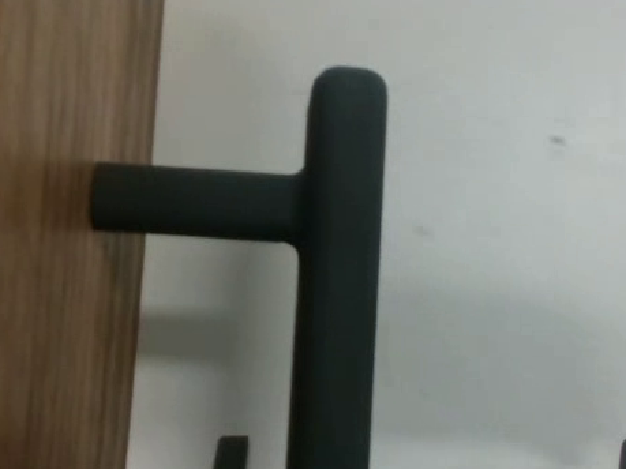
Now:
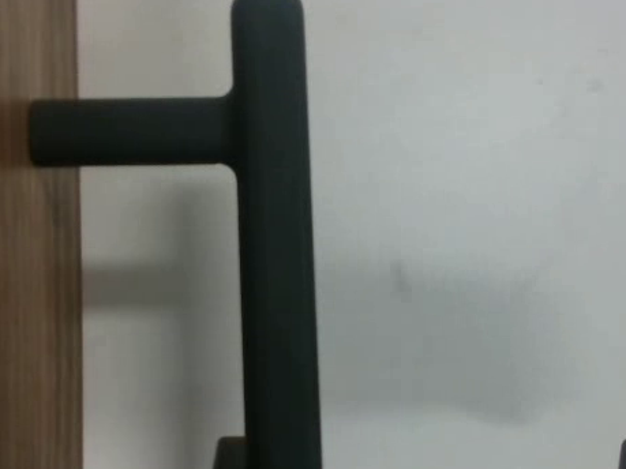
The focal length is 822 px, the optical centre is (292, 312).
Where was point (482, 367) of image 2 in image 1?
out of view
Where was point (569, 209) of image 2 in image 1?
out of view
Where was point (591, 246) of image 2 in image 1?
out of view
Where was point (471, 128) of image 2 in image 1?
out of view
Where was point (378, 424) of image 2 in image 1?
out of view
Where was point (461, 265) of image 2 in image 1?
out of view
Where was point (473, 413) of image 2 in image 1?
out of view
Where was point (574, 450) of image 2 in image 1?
out of view
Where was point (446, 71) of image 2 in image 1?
out of view
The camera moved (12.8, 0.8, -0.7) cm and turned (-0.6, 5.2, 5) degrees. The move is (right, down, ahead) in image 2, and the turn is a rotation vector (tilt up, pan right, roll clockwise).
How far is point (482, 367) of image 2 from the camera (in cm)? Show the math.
Same point in image 1: out of view, so can't triangulate
Estimated depth: about 24.8 cm
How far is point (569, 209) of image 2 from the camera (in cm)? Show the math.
Same point in image 1: out of view, so can't triangulate
Estimated depth: about 25.3 cm
